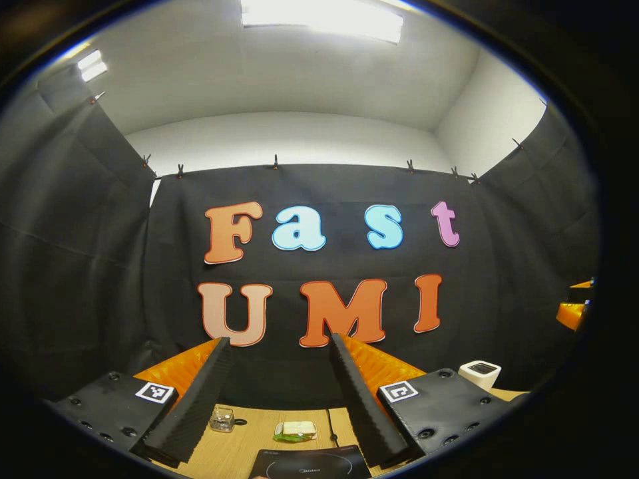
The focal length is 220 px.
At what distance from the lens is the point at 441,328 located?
29.20 inches

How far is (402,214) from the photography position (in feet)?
3.012

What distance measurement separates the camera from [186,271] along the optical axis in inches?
28.06

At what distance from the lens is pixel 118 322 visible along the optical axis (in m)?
0.425

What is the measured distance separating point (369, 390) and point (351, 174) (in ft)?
3.389

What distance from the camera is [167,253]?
71.5cm

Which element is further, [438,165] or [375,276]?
[438,165]

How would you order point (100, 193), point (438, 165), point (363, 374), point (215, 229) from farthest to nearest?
1. point (438, 165)
2. point (215, 229)
3. point (100, 193)
4. point (363, 374)

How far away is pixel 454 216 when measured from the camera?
974 millimetres

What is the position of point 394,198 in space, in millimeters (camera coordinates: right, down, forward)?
(363, -216, 957)

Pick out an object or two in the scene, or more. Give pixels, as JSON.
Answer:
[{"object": "small jar", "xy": [221, 419]}, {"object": "induction cooktop", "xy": [312, 464]}]

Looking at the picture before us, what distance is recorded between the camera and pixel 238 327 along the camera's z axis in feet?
2.139

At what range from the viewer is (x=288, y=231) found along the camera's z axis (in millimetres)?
810

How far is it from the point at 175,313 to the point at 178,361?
0.769 metres

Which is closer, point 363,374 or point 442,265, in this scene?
point 363,374

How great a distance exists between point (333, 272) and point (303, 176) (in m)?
0.527

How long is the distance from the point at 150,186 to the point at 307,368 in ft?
3.919

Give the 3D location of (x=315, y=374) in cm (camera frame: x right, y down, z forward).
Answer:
(1.2, 55.3, 63.1)
